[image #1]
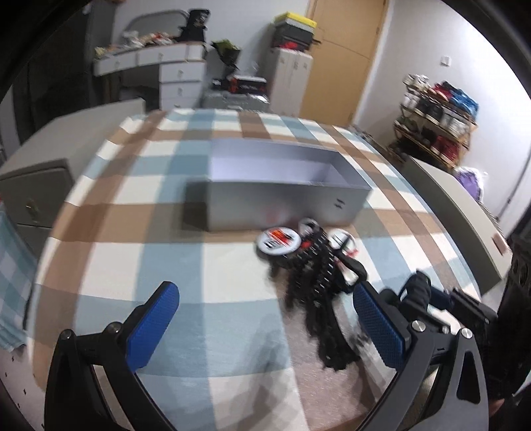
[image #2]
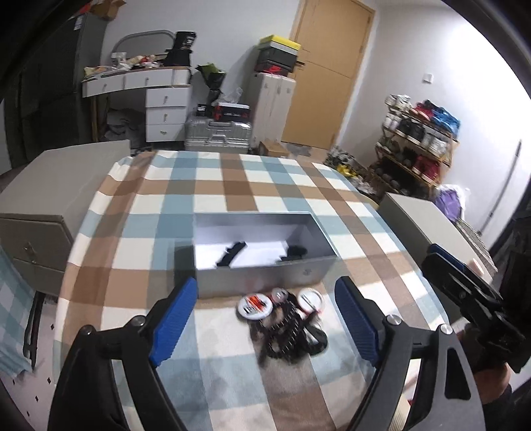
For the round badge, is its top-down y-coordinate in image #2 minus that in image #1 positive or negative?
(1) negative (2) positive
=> (2)
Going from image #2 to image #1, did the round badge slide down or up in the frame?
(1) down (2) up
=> (2)
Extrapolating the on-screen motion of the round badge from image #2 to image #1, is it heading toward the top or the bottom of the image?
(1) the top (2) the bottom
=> (1)
